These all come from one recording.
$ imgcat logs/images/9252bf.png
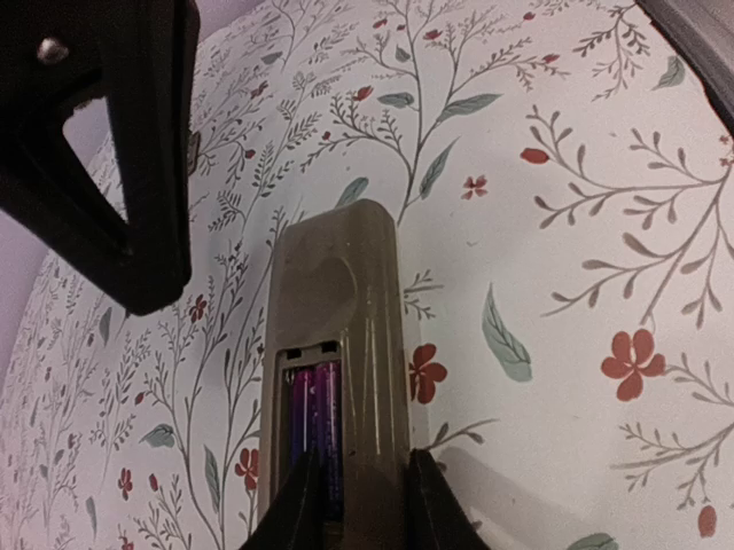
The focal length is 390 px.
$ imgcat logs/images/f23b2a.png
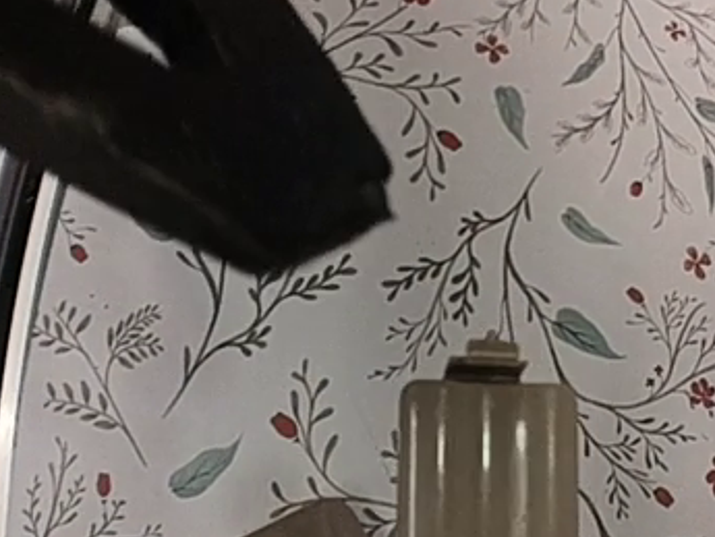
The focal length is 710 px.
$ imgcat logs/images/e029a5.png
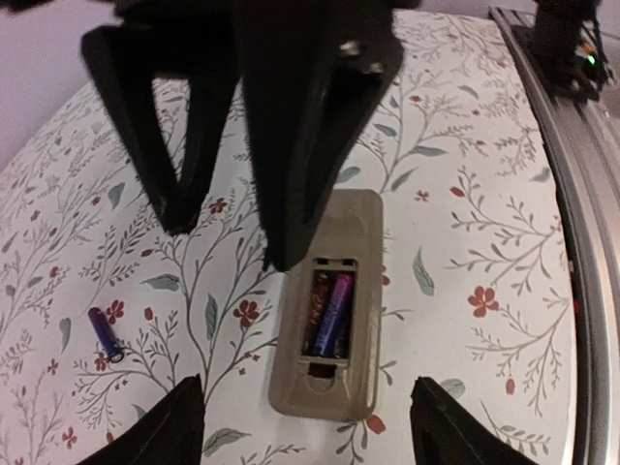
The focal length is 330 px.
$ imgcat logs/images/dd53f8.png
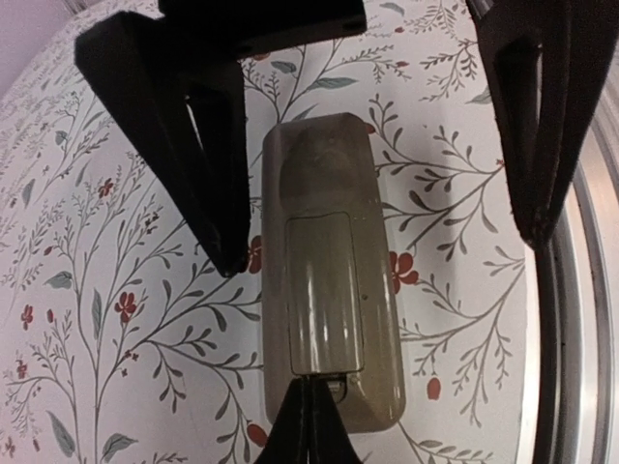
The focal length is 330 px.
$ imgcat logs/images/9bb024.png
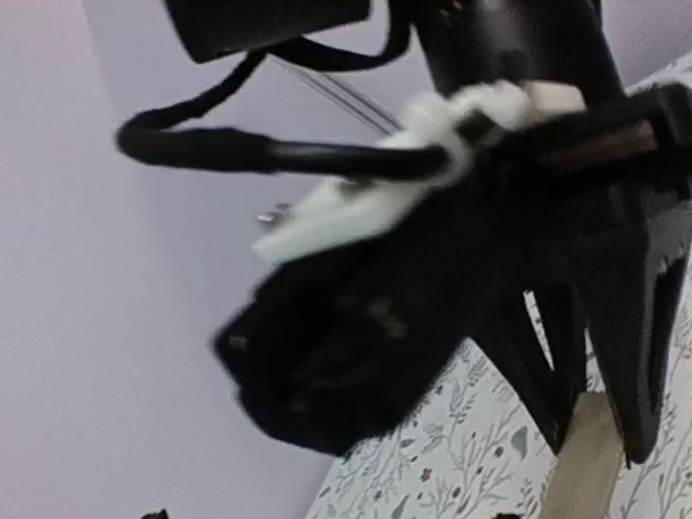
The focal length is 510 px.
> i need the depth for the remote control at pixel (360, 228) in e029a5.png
The camera is 176 millimeters from the remote control at pixel (360, 228) in e029a5.png.
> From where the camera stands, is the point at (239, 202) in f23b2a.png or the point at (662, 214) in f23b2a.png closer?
The point at (239, 202) in f23b2a.png, by the look of it.
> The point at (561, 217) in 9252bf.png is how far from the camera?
I'd estimate 114 millimeters.
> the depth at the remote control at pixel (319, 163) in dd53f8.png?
It's about 130 millimeters away.
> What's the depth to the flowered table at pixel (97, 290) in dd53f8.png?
Close to 156 millimeters.
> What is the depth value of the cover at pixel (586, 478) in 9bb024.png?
124 millimeters from the camera.
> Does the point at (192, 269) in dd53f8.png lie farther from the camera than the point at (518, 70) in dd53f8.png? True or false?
True.
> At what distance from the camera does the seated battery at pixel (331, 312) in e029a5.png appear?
The seated battery at pixel (331, 312) in e029a5.png sits about 152 millimeters away.
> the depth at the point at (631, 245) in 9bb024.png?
Its depth is about 101 millimeters.
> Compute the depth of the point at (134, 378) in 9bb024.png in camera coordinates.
Depth: 612 millimeters.
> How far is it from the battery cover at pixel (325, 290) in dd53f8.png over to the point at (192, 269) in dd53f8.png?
Just about 72 millimeters.
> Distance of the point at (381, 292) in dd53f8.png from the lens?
About 109 millimeters from the camera.
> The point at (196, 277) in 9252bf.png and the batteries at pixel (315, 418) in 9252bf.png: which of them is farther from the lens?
My answer is the point at (196, 277) in 9252bf.png.
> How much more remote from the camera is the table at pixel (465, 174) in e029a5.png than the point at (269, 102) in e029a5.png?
It's 149 millimeters deeper.
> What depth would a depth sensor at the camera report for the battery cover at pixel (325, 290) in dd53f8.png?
Maybe 109 millimeters.
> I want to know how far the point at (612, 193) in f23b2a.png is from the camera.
Somewhere near 287 millimeters.
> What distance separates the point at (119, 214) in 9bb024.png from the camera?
659 millimeters or so.
